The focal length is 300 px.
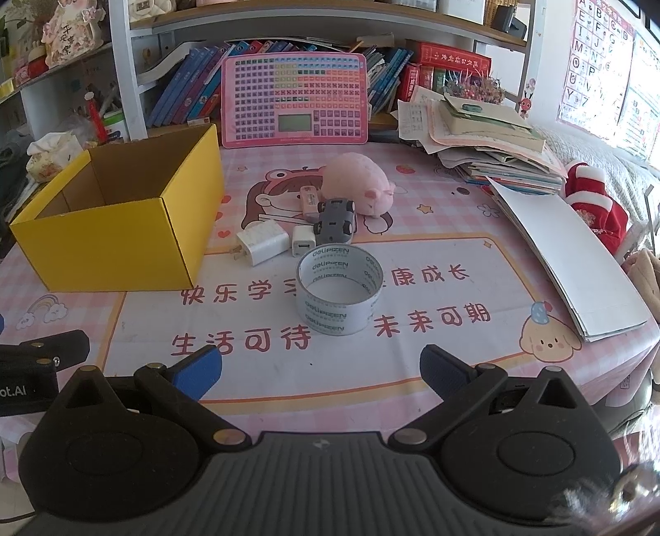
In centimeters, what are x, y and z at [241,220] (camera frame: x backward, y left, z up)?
(-41.9, 10.7, 7.5)

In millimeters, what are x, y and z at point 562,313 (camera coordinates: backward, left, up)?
(-303, -317, -51)

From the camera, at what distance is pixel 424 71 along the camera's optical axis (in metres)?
0.642

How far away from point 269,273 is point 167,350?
142 millimetres

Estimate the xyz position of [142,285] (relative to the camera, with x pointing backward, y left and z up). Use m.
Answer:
(-0.312, 0.201, -0.012)

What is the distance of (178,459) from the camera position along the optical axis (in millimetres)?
46

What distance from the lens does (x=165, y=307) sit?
0.304 m

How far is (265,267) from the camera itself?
0.353 metres

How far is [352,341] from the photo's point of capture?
0.932 feet

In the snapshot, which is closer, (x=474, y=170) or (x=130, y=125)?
(x=474, y=170)

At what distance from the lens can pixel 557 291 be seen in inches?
13.03

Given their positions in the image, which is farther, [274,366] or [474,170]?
[474,170]

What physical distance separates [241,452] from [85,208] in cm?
53.1

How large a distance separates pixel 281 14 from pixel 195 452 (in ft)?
2.618

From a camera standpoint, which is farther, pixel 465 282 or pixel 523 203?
pixel 523 203

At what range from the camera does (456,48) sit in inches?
22.97

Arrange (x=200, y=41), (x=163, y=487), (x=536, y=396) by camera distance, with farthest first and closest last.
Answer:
(x=200, y=41)
(x=536, y=396)
(x=163, y=487)

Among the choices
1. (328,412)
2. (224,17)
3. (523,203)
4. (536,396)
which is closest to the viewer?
(536,396)

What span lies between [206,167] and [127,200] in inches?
8.85

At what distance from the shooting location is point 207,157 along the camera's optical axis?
1.213 feet

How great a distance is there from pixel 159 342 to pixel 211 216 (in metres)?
0.197

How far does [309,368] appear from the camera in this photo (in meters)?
0.263

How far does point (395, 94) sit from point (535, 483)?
80.6 centimetres
